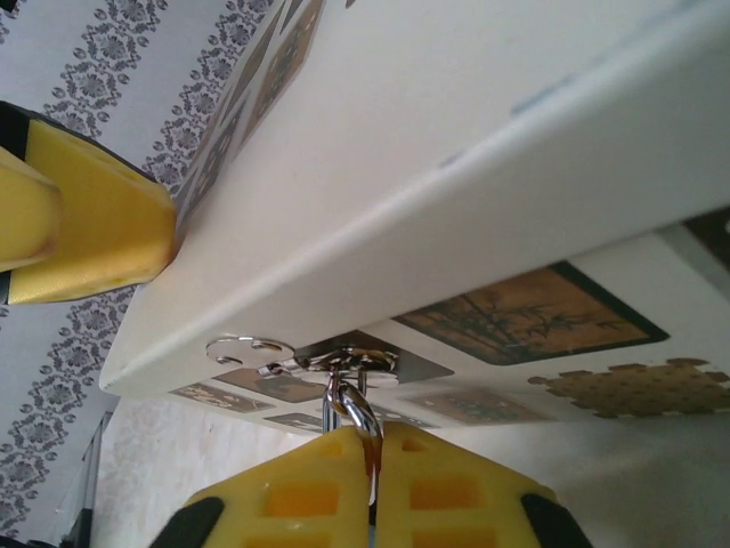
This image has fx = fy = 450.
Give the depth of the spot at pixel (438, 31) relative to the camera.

47 millimeters or so.

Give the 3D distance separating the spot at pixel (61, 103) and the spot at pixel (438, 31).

716 millimeters

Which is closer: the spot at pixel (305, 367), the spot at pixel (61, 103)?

The spot at pixel (305, 367).

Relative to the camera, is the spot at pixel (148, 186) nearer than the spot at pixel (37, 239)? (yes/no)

no

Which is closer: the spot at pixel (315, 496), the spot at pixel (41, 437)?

The nearer one is the spot at pixel (315, 496).

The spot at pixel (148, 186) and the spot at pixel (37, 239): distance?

approx 49 millimeters

